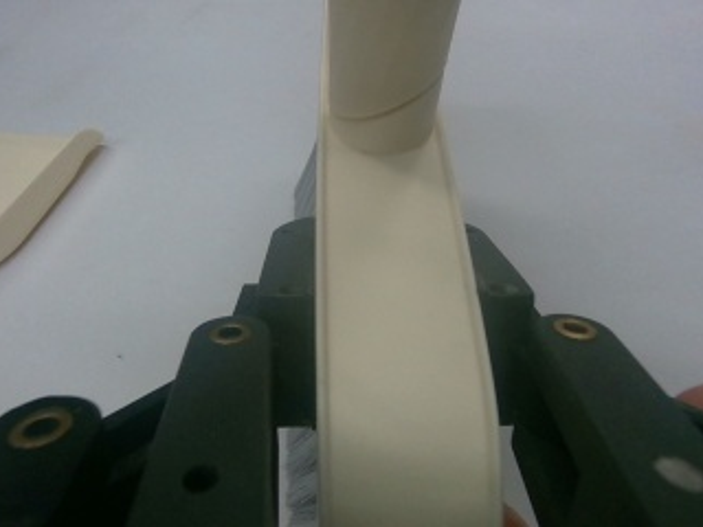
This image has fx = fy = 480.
what is distance of the surface at <528, 29> to the camera
In inches, please.
Answer:
10 in
the depth at the surface at <449, 203> in inches?
Answer:
3 in
Now find how far the surface at <266, 372> is from the surface at <132, 486>. In inches, please.
Answer:
1 in
Length of the straight line joining the surface at <304, 49> and the surface at <686, 407> in inches?
Answer:
11 in
Please give distance of the surface at <449, 203> from the surface at <475, 71>. In inches, please.
Answer:
7 in
closest to cam between the surface at <686, 407> and the surface at <304, 49>?
Answer:
the surface at <686, 407>
What's the depth of the surface at <475, 71> in this frame in inches?
Answer:
9 in
